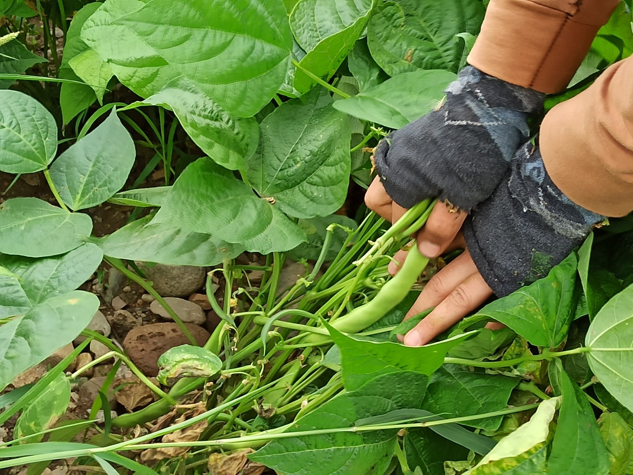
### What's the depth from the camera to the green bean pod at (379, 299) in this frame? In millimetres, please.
roughly 493 millimetres

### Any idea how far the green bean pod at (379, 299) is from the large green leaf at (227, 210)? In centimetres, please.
roughly 12.6 centimetres

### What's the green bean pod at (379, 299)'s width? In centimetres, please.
roughly 1.4 centimetres

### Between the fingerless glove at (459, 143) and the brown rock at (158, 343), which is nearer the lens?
the fingerless glove

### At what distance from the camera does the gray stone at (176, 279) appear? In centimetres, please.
roughly 67.5 centimetres

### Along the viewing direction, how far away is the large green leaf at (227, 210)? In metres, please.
roughly 0.498 metres

